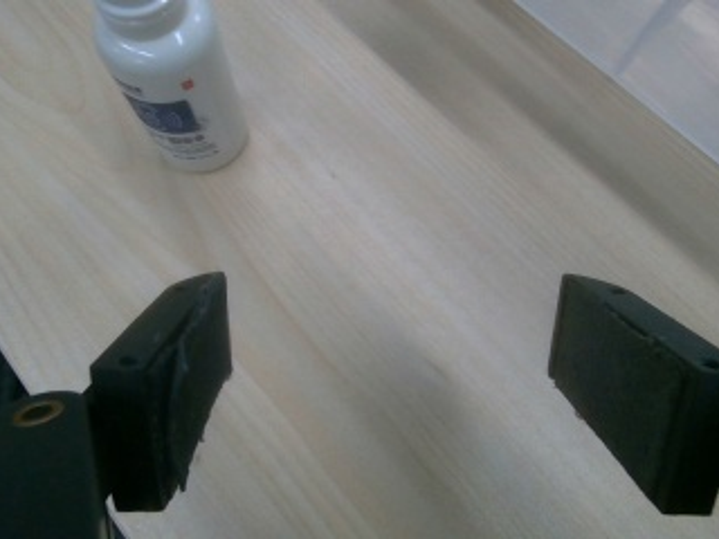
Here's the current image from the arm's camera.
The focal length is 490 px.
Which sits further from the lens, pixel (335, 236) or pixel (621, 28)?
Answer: pixel (621, 28)
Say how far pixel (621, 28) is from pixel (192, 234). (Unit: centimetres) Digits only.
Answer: 17.6
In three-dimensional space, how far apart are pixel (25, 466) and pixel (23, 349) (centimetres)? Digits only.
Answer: 11.0
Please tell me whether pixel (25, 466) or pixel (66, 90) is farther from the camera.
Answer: pixel (66, 90)
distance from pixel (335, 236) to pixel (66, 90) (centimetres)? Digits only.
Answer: 11.1
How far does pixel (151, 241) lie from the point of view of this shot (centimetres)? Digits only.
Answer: 15.4
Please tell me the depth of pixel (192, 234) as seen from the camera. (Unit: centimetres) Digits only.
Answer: 15.6
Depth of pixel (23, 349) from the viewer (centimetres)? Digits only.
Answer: 14.3
